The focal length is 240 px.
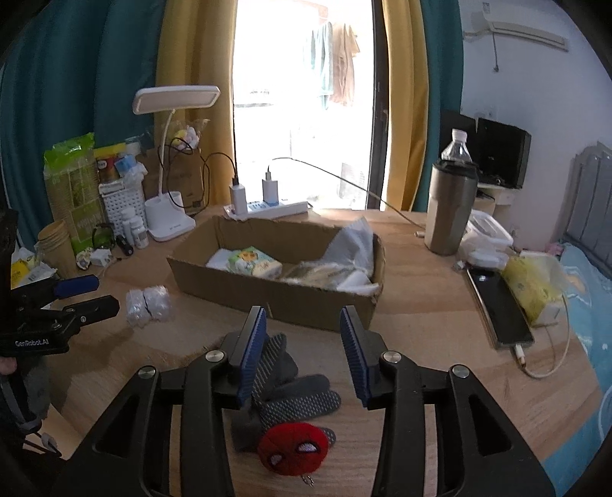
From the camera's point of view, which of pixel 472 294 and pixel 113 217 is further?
pixel 113 217

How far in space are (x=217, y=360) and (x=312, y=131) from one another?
5.741ft

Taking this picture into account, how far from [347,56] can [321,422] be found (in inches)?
73.81

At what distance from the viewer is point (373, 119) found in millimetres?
1096

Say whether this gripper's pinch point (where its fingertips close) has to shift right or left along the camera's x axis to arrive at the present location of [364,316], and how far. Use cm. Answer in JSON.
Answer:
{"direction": "right", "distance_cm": 6.2}

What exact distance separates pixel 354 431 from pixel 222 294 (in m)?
0.209

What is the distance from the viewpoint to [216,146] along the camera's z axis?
1.931ft

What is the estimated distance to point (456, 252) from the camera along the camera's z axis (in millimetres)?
380

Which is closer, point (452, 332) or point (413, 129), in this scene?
point (452, 332)

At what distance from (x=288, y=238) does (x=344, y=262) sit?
0.308ft

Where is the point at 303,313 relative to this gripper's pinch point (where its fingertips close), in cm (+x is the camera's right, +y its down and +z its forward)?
(0.0, 3.1, 11.7)

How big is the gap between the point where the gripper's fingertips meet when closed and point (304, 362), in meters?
0.120

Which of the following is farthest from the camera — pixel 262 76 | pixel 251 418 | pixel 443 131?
pixel 262 76

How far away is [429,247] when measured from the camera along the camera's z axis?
395mm

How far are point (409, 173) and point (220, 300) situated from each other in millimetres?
1010

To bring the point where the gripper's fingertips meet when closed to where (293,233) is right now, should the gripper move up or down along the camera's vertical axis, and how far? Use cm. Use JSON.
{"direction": "up", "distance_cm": 6.1}

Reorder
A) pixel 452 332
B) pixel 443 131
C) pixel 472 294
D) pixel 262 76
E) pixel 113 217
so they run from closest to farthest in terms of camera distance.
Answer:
pixel 452 332
pixel 472 294
pixel 113 217
pixel 443 131
pixel 262 76

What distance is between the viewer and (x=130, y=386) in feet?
0.174

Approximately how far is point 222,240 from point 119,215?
28.3cm

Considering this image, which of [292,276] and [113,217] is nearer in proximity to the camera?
[292,276]

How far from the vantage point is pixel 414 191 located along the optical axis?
1.022m

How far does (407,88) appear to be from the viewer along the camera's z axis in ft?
2.457

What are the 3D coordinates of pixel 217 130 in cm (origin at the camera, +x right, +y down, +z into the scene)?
(-23.6, -33.2, 56.6)

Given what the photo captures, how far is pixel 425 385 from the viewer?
6.3 cm

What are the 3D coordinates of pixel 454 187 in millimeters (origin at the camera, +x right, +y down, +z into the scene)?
(245, -102, 314)

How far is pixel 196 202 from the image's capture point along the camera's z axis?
1.854ft

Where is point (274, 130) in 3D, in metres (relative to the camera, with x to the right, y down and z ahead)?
(-0.208, -0.889, 1.584)
